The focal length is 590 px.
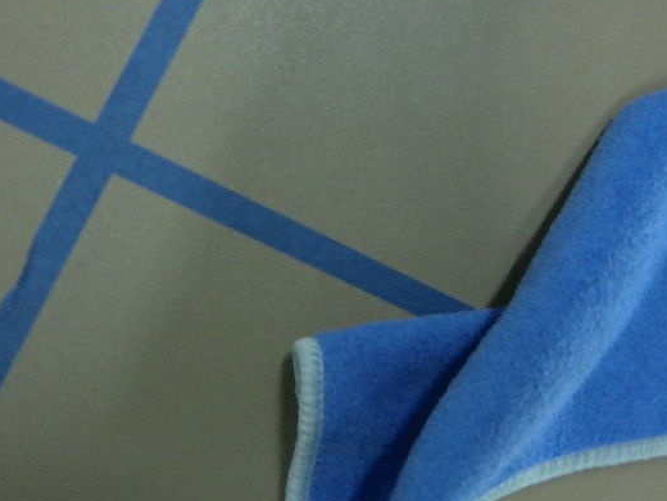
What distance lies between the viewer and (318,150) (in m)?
0.178

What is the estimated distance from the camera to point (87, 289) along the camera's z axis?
0.536ft

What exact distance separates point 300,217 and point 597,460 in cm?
12.3

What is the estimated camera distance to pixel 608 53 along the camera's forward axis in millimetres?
200

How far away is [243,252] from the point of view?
0.567ft

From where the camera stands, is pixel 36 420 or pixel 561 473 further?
pixel 561 473

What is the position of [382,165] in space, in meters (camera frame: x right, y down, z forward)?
(0.015, -0.026, 0.182)

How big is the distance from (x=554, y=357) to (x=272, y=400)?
83 mm

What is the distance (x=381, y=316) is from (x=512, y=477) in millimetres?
60

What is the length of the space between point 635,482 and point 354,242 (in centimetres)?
13.0

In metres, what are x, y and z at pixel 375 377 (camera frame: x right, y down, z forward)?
(0.012, 0.037, 0.173)

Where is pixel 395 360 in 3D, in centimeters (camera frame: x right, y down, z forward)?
(1.8, 3.2, 17.4)

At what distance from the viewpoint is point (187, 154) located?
169 mm

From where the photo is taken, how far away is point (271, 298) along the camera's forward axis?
0.175 metres

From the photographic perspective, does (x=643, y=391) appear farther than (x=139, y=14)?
Yes

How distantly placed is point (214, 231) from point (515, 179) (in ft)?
0.321

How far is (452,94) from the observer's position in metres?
0.187

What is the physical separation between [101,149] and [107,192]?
1.2 centimetres

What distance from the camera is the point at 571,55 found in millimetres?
197

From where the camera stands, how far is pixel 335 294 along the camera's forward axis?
0.588 feet
